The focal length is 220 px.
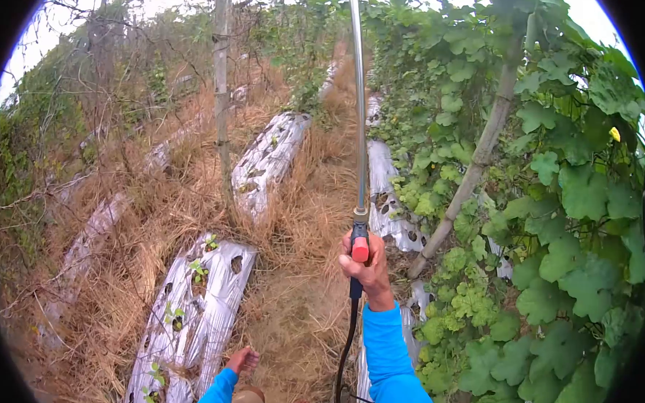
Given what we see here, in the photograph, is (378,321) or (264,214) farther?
(264,214)

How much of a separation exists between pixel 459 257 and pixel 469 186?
1.350 feet

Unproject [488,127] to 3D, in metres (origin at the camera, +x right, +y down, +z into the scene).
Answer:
(0.873, -0.395, 0.886)

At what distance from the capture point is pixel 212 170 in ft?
7.010

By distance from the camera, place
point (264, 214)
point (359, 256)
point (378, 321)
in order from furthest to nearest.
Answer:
point (264, 214)
point (378, 321)
point (359, 256)

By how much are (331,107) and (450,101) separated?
8.780 ft

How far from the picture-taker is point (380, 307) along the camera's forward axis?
0.351 metres

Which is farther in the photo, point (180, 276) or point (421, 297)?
point (421, 297)

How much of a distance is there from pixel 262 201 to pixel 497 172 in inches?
129.57

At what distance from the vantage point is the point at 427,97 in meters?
1.751

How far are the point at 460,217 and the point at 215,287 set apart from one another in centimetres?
158.7

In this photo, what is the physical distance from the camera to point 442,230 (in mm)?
1324

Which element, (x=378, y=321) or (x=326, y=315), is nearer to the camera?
(x=378, y=321)

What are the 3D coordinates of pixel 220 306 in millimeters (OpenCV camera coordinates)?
(-652, 667, 1210)

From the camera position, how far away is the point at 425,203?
4.763 ft

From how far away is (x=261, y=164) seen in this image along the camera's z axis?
2.333 metres

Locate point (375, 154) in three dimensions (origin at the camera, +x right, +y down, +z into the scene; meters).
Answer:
(0.682, -0.608, 2.809)

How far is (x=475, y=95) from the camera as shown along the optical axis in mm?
1070

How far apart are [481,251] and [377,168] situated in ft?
5.551

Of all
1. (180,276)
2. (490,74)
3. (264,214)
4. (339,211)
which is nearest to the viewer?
(490,74)

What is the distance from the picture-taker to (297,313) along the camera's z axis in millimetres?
1372

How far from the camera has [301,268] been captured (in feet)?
5.311

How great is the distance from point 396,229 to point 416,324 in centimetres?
85.7
